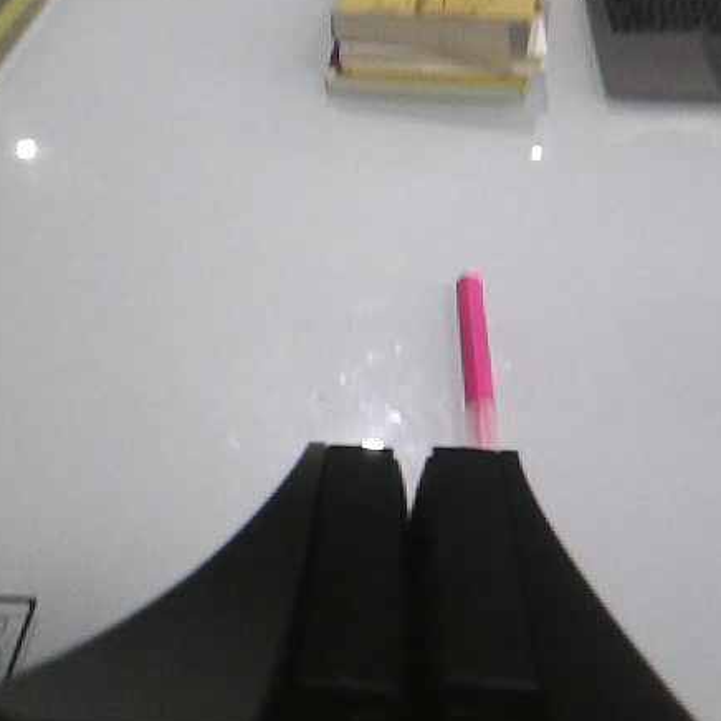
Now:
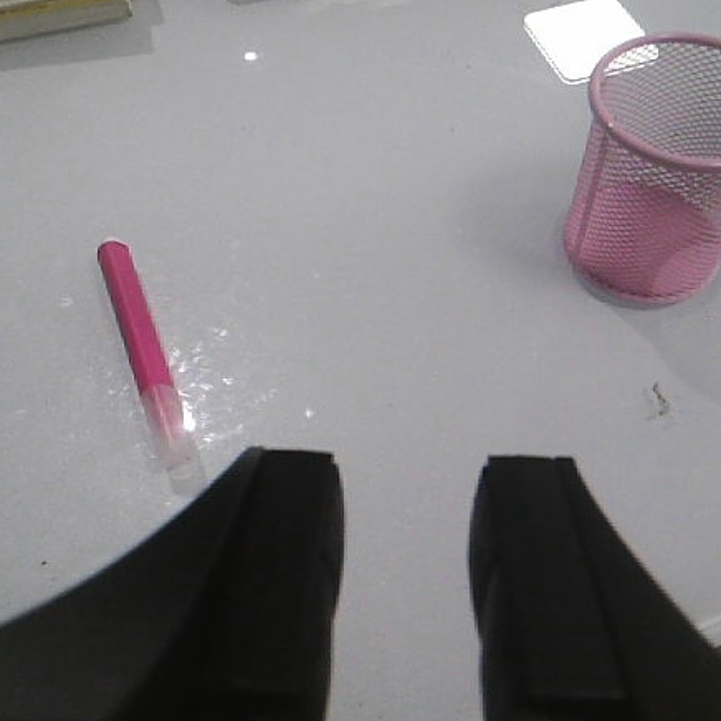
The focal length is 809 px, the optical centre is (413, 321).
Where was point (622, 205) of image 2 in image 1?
out of view
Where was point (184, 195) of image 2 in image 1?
[535, 255]
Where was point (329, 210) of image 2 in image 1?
[662, 303]
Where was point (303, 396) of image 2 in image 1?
[604, 454]
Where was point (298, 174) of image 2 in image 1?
[640, 264]
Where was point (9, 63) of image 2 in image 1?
[417, 116]
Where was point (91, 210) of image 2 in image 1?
[456, 246]
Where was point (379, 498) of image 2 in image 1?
[658, 570]
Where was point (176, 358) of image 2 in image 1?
[500, 384]
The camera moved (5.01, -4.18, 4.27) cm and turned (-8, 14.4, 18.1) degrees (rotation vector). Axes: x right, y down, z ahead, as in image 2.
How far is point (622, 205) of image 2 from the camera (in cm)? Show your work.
Same point in image 1: out of view, so can't triangulate
Estimated depth ≈ 36.5 cm
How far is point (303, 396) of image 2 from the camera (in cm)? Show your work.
Same point in image 1: (604, 454)
Lens distortion: small
With the camera's turn undone = (604, 454) rotated by (8, -14.4, -18.1) degrees = (412, 307)
Disparity in x = 412 − 303 = 109 px
Pixels from centre = 412 − 413 = -1 px
Depth = (focal length × move right − pixels from centre × move ahead) ÷ disparity = (809 × 5.01 − (-1) × 4.27) ÷ 109 = (4053.09 − (-4.27)) ÷ 109 = 4057.36 ÷ 109 = 37.2 cm
